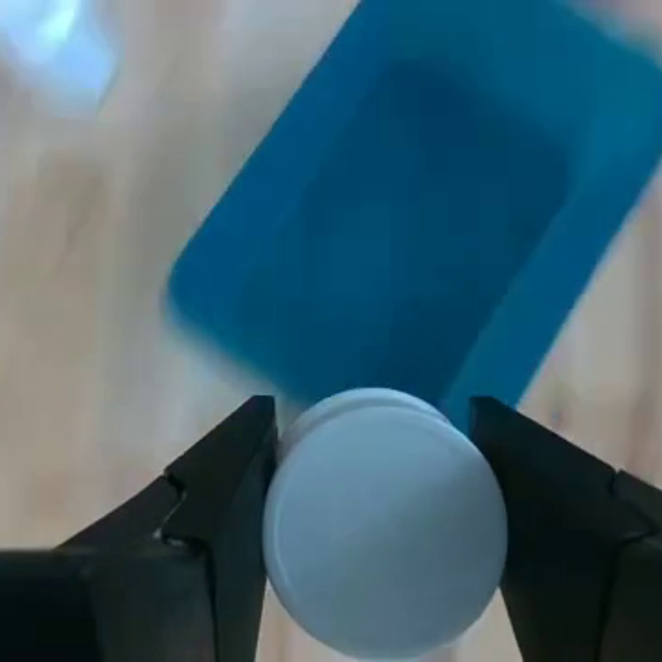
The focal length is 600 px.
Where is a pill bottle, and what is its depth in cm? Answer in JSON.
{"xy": [385, 521], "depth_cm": 8.0}
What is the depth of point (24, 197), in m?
0.274
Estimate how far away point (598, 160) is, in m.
0.262
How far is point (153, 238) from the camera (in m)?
0.274
